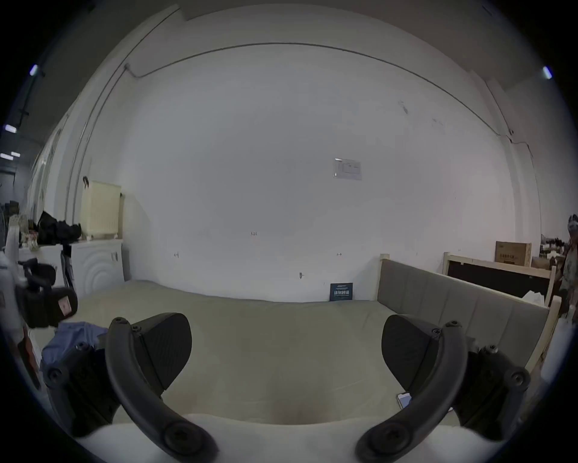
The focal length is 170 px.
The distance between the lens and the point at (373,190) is 1164 millimeters.
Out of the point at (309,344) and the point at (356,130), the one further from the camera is the point at (356,130).
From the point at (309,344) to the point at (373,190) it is 1103 millimeters.
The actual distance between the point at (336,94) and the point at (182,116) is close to 1397 millimeters.
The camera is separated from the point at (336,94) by 1140 millimeters.
